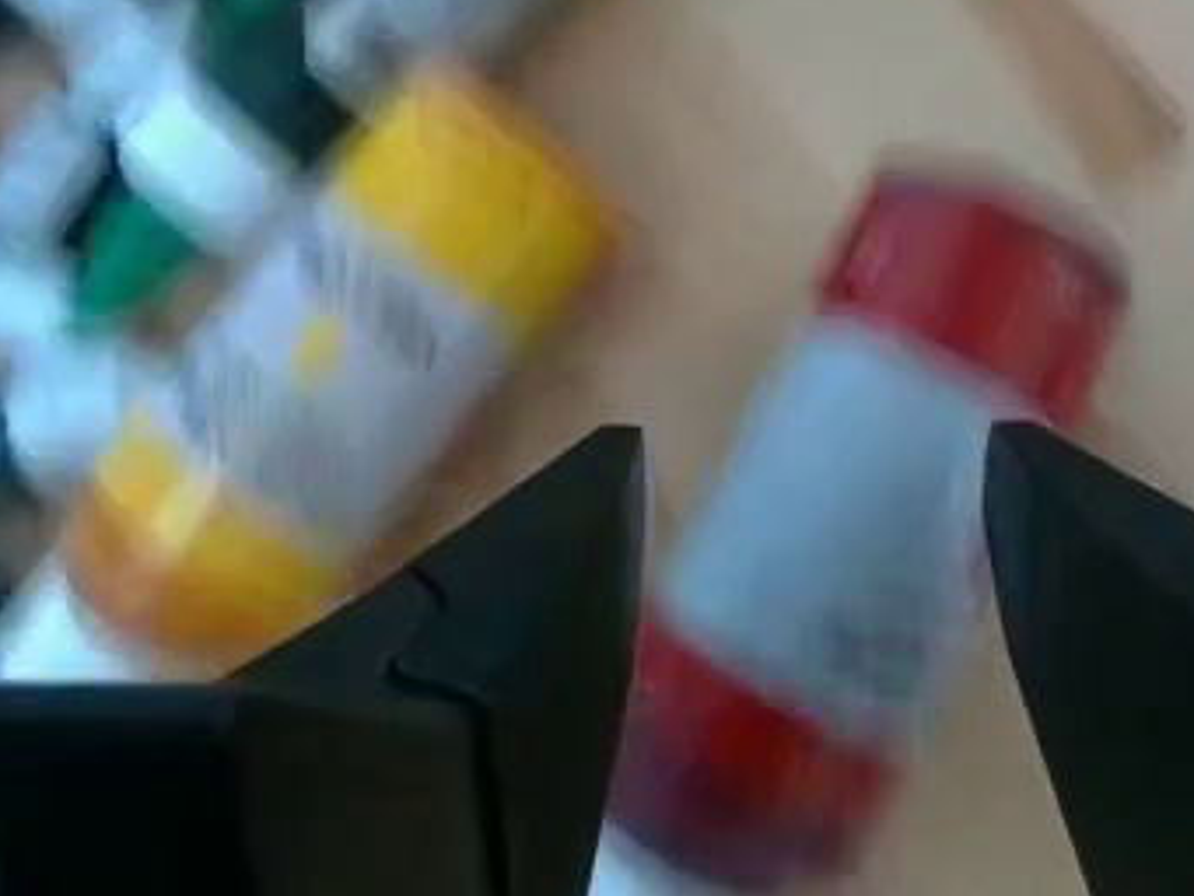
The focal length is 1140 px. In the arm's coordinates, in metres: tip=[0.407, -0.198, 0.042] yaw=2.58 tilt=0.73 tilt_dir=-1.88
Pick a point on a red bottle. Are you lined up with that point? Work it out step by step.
Red bottle: pixel (842, 516)
Spot straight below the gripper: (840, 502)
Offset right in the image ≈ 0.000 m
Offset up in the image ≈ -0.001 m
Image right, in the arm's axes = (cos(yaw), sin(yaw)) = (cos(2.58), sin(2.58)) = (-0.846, 0.533)
Image up, in the arm's axes = (-sin(yaw), cos(yaw)) = (-0.533, -0.846)
Move = offset right × image right + offset up × image up = 0.000 × (-0.846, 0.533) + (-0.001) × (-0.533, -0.846) = (0.001, 0.001) m
New position = tip + move = (0.407, -0.198) + (0.001, 0.001) = (0.408, -0.197) m
Distance to move = √(0.001² + 0.001²) = 0.001 m
Lined up (within 0.02 m)? 0.001 < 0.02, so yes
